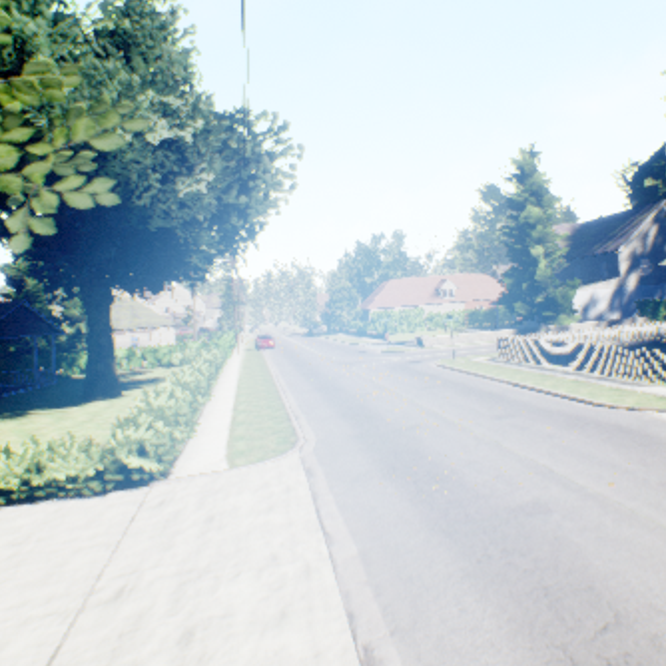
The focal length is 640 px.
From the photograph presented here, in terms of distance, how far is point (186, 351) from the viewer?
178 ft

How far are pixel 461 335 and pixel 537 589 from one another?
44233 millimetres

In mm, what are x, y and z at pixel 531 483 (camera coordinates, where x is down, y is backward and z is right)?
(2739, -11960, 3723)

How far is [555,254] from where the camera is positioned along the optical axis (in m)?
52.5

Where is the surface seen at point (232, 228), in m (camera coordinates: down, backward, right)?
(-5.71, -34.02, -5.25)

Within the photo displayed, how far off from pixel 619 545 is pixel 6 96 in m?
8.90

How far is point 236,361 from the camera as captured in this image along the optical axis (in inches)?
2074

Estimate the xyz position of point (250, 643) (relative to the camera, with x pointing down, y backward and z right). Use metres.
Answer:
(3.24, -7.23, -0.84)

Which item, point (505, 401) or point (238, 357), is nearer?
point (505, 401)

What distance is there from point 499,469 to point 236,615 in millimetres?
6912

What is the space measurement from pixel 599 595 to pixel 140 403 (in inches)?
557

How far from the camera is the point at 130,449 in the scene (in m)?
15.0

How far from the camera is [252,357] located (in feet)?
184

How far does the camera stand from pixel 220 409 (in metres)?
25.3

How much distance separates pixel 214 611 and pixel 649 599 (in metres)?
4.98

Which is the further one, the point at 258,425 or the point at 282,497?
the point at 258,425

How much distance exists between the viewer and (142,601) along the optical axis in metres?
8.70

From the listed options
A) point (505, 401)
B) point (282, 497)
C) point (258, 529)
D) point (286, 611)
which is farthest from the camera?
point (505, 401)

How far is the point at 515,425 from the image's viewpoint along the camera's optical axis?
1728 centimetres

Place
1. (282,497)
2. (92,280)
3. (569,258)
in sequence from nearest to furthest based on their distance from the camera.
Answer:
(282,497) < (92,280) < (569,258)

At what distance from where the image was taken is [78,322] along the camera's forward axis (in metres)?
56.8

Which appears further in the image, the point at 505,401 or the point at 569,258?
the point at 569,258

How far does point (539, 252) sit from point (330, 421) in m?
35.9
